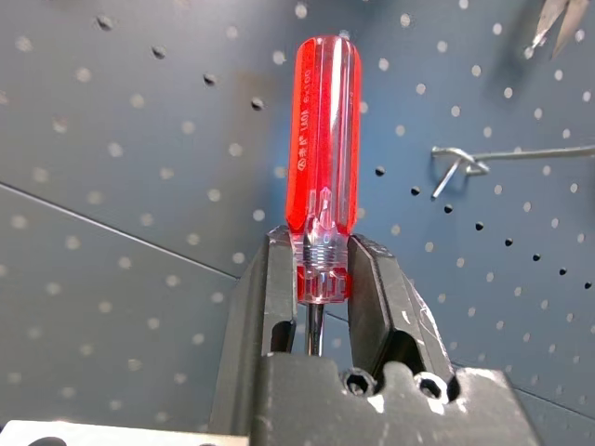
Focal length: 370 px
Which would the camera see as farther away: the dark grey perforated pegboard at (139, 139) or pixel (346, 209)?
the dark grey perforated pegboard at (139, 139)
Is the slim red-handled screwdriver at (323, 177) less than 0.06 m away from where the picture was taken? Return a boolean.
false
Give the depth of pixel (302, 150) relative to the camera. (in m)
0.119 m
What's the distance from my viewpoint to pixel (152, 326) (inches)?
7.2 in
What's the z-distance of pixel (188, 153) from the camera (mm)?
178 mm
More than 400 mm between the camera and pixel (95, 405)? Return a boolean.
false
